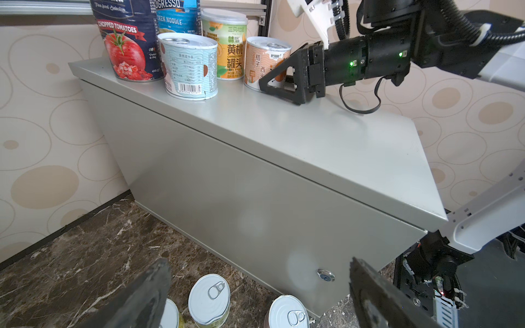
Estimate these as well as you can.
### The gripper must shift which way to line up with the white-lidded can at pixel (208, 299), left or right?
left

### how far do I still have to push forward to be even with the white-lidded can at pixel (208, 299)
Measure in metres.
0.137

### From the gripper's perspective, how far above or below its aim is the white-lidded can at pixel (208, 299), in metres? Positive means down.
0.274

